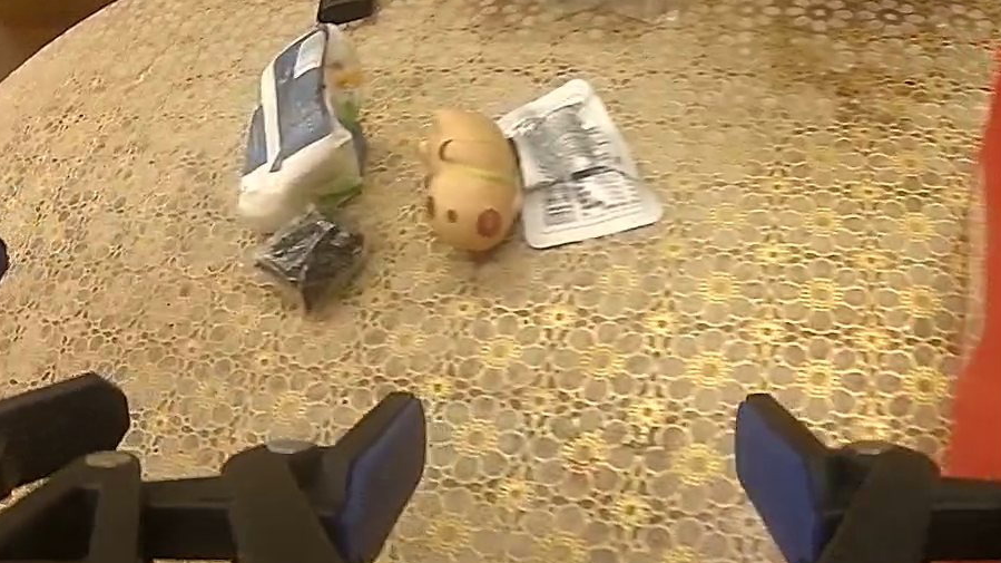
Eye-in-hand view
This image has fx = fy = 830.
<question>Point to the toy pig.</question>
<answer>472,192</answer>
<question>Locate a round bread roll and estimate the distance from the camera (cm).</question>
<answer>The camera can't see the round bread roll from here.</answer>
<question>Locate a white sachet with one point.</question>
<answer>587,181</answer>
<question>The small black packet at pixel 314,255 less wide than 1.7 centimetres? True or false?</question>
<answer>false</answer>
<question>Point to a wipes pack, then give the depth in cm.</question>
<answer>303,130, 42.3 centimetres</answer>
